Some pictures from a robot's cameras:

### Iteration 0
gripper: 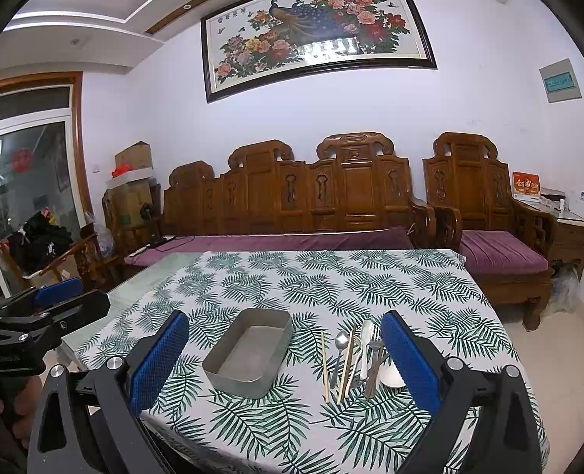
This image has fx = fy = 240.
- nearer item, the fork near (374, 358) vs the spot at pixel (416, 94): the fork near (374, 358)

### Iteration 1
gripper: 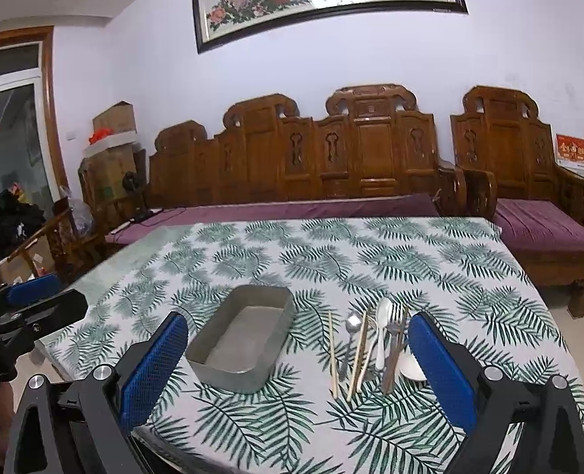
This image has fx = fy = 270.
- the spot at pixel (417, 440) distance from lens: 9 inches

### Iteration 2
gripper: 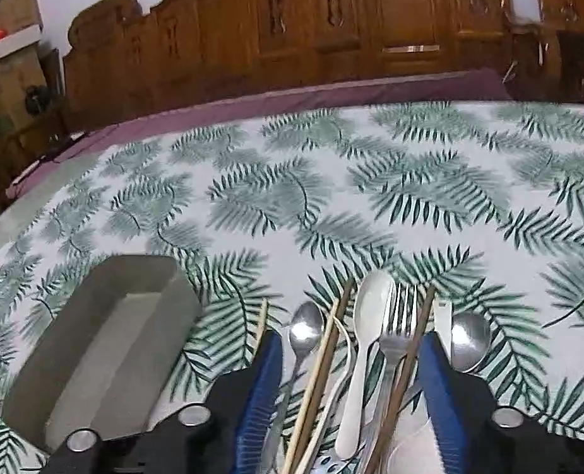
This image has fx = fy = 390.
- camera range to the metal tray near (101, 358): 13 inches
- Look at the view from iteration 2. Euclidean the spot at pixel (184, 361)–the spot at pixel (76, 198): 23 inches
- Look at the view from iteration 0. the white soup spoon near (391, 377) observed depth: 14 inches
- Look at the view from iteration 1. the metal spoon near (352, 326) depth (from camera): 17 inches
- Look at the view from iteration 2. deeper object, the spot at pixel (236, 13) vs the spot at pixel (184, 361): the spot at pixel (236, 13)
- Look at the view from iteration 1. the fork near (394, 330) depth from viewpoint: 16 inches
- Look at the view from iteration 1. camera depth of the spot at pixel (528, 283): 17 inches
